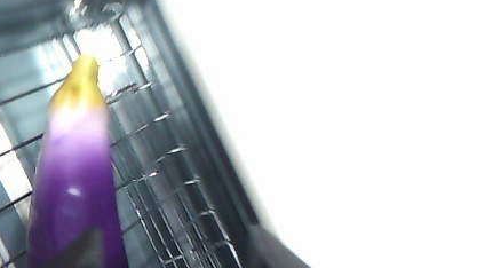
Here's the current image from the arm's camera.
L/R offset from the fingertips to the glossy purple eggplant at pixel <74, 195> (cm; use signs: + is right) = -4.3
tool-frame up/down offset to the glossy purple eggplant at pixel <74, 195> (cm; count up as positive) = -3.9
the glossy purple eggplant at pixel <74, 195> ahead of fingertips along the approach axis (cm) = 9.2
